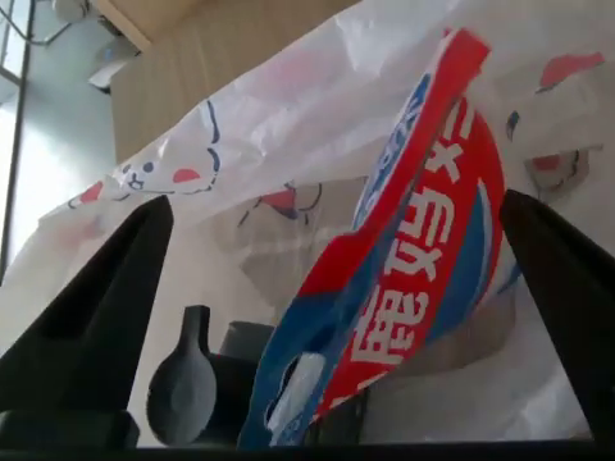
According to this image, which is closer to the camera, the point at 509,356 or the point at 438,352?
the point at 509,356

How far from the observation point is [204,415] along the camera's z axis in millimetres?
126

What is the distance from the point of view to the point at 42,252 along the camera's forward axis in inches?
7.85

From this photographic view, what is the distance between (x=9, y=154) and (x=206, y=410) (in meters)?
2.530

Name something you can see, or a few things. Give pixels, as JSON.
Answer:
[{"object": "packet", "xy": [431, 283]}]

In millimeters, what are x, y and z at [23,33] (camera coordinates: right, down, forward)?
(-1771, -1229, 2567)

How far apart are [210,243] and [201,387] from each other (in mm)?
156

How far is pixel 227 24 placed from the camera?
44.1 cm

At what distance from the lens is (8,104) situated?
7.726ft

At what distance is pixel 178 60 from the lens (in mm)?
457

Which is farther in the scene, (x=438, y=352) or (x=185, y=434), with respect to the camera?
(x=438, y=352)

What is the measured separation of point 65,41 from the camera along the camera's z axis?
2415mm

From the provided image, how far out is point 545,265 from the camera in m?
0.094

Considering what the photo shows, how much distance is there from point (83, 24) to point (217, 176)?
2.825 m

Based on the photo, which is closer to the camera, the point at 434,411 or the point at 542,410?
the point at 542,410

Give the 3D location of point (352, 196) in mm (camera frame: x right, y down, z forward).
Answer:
(31, -23, 280)

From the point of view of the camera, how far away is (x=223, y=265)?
0.918 ft

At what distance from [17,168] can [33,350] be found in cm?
249.1
